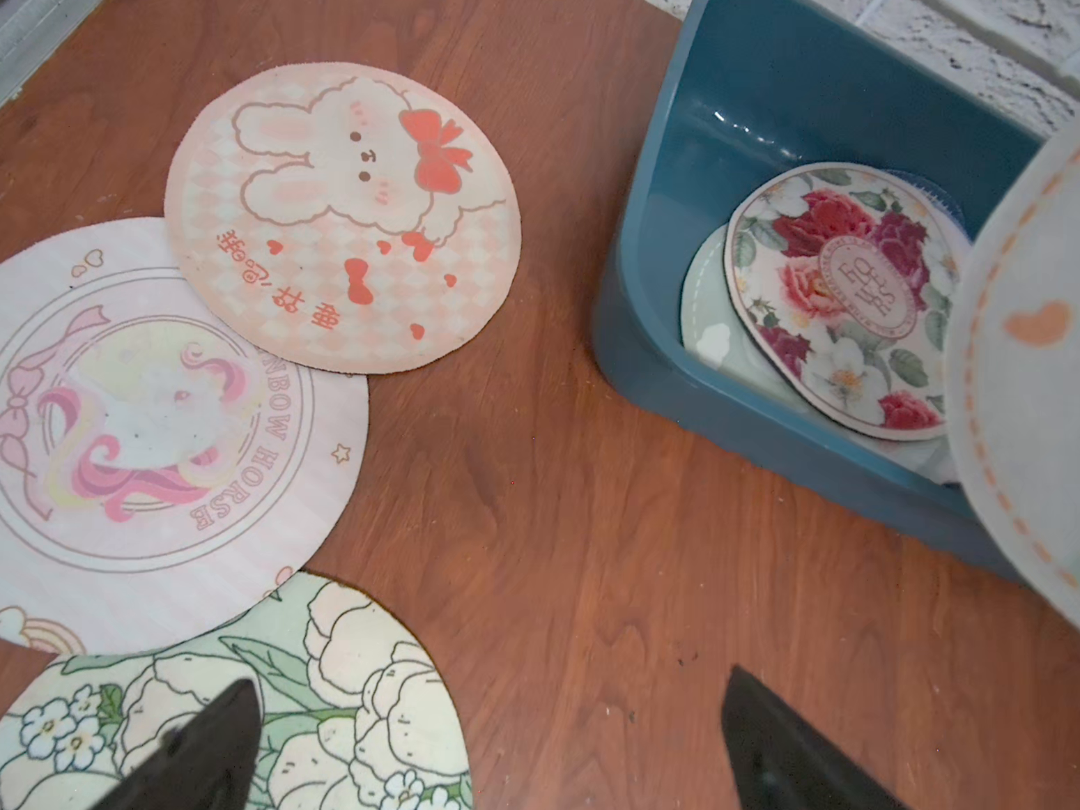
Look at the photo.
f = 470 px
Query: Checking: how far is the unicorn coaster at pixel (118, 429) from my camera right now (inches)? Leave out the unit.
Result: 7.6
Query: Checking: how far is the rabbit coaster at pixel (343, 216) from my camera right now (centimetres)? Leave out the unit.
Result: 24.2
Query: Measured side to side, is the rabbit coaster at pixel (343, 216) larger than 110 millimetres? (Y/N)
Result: Y
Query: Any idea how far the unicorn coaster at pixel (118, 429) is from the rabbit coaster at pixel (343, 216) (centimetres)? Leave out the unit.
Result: 13.7
